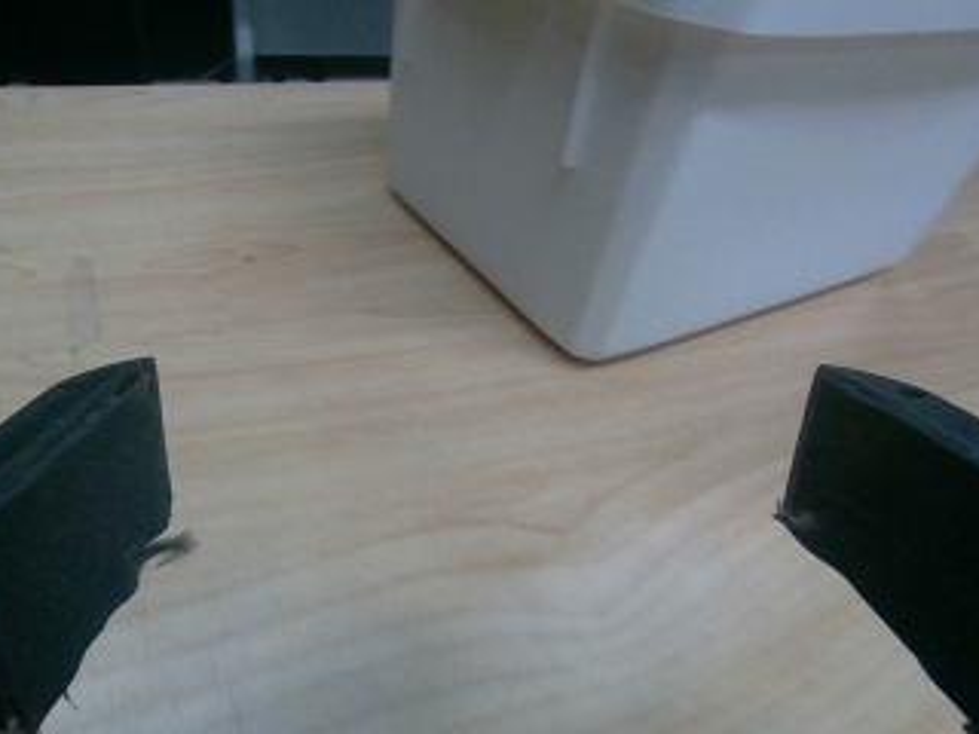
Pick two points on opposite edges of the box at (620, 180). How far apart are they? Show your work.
Real size ~ 26.1 cm
Opposite edges: (387, 180), (965, 180)
Size in the image = 965 - 387 = 578 px
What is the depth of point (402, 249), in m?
0.29
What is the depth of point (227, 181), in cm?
32.1
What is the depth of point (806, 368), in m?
0.26
